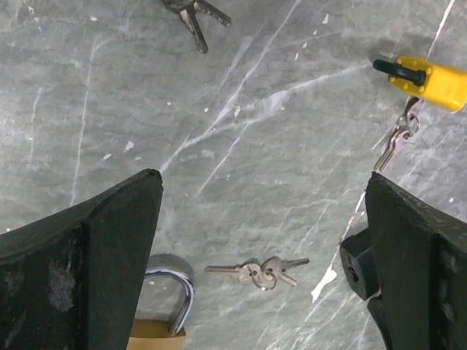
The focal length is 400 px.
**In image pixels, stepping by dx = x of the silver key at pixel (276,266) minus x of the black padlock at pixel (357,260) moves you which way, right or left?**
Left

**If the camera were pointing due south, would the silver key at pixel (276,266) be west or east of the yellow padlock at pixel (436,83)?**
East

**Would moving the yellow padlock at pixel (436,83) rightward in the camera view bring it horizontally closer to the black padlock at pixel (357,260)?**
No

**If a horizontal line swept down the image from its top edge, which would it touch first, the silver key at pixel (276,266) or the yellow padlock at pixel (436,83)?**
The yellow padlock

